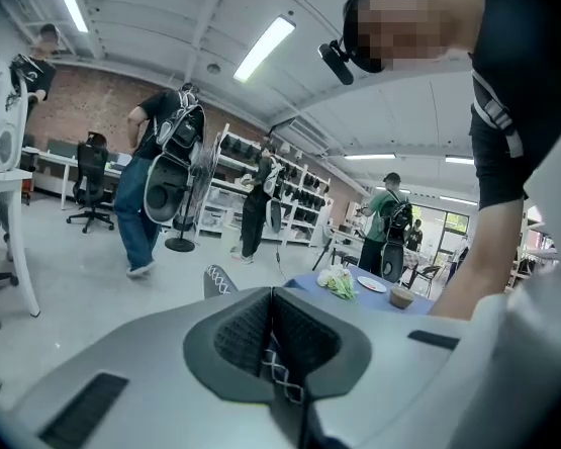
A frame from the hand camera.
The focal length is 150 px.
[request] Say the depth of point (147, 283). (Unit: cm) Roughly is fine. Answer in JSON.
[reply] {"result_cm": 103}
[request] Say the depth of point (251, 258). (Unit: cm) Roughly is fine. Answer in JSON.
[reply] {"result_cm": 226}
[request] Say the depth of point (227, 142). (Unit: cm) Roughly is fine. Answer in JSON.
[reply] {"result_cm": 238}
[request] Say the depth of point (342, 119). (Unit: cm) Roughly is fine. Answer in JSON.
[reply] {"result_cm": 267}
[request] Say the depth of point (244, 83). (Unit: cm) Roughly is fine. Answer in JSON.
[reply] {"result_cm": 218}
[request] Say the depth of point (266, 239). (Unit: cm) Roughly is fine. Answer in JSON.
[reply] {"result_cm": 378}
